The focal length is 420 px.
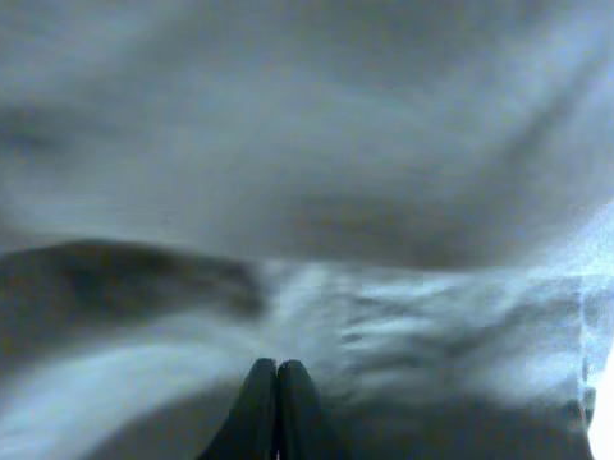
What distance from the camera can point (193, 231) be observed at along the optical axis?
0.124 meters

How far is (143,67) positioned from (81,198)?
0.045 meters

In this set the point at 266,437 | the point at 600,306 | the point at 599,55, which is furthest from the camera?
the point at 600,306

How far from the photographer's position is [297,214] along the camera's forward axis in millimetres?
125

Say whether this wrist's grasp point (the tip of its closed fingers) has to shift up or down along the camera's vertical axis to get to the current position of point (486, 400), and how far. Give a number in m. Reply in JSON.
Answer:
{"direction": "down", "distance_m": 0.019}

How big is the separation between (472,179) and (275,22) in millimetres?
70

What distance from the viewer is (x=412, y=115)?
0.384 feet

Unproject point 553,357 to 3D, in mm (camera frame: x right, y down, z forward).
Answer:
(75, 39, 132)

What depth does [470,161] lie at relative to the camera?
0.394 feet

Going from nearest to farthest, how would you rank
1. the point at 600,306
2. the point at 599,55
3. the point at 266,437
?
the point at 266,437
the point at 599,55
the point at 600,306

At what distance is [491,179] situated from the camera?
121 millimetres

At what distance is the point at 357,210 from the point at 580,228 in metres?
0.062

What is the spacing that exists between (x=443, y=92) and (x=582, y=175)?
0.044 meters

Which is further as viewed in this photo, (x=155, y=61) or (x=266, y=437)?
(x=155, y=61)

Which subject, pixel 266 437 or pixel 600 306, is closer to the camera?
pixel 266 437

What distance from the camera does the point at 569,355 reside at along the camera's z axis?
13.2cm

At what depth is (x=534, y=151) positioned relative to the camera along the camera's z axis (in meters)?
0.117

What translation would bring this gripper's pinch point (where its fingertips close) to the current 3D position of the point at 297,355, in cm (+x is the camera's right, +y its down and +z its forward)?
(0.4, 0.5, 3.5)

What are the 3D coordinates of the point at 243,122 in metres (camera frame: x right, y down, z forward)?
(-0.019, -0.031, 0.119)

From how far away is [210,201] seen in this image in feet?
0.406

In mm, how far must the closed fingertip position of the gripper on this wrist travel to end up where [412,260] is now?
57

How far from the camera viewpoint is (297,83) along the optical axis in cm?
11.6

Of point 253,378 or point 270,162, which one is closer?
point 253,378

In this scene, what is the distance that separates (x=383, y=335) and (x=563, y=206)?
0.206ft

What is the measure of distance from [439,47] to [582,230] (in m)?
0.065

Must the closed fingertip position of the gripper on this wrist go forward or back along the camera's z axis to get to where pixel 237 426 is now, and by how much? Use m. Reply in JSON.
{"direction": "back", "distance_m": 0.032}

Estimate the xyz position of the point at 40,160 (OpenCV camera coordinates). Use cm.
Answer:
(-8.4, -2.2, 12.4)
